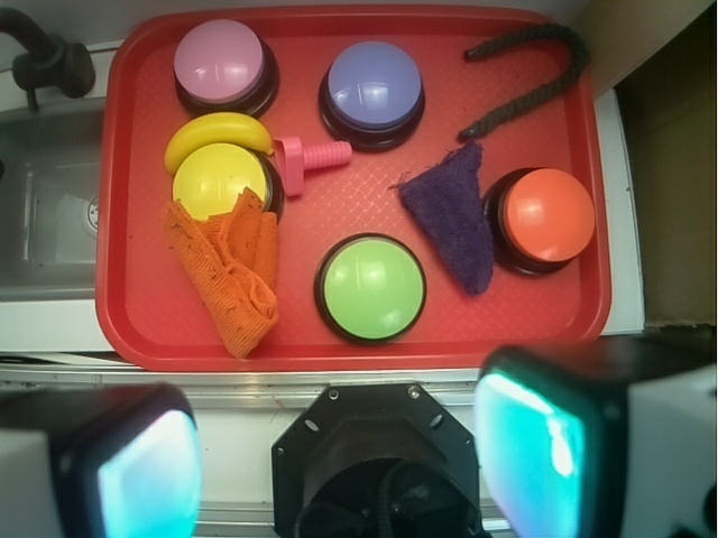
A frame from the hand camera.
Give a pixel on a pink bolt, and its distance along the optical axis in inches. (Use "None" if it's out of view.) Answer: [309, 157], 11.3 inches
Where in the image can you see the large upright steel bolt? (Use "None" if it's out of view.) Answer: None
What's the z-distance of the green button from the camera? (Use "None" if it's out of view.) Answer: 10.5 inches
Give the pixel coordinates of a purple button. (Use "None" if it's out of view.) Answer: [374, 87]
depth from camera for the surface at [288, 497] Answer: 10.6 inches
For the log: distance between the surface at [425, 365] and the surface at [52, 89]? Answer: 16.1 inches
